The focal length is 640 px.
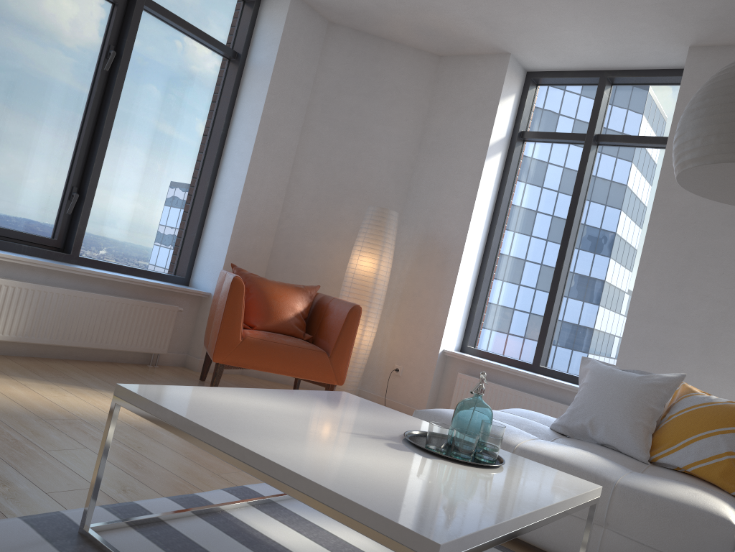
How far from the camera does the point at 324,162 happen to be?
5.28m

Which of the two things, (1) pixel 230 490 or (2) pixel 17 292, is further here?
(2) pixel 17 292

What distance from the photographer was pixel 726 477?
2.63 m

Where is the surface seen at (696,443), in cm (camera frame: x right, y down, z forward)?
(143, 72, 276)

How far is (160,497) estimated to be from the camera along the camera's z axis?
88.3 inches

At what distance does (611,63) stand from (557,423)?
9.75 ft

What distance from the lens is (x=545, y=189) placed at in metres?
5.18

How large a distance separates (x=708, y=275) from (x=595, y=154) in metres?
1.43

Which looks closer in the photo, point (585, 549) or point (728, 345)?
point (585, 549)

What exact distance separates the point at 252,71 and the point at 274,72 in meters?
0.23

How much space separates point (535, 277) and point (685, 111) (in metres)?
3.20

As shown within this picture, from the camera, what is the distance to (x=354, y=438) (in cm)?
186

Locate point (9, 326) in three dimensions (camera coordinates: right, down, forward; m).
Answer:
(-2.09, 0.30, 3.72)

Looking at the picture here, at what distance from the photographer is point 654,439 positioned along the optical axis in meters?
2.93

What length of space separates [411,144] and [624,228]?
184 centimetres

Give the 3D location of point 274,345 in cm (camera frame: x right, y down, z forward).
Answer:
(-58, 43, 394)

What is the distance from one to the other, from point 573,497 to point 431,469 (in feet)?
1.43

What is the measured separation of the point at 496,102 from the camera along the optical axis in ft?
16.6

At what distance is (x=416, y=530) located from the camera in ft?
4.00

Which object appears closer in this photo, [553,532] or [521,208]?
[553,532]

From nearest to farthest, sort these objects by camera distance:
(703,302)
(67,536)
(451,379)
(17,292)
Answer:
(67,536) < (17,292) < (703,302) < (451,379)

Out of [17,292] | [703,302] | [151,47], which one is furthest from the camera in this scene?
[151,47]

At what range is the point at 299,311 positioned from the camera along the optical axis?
435cm
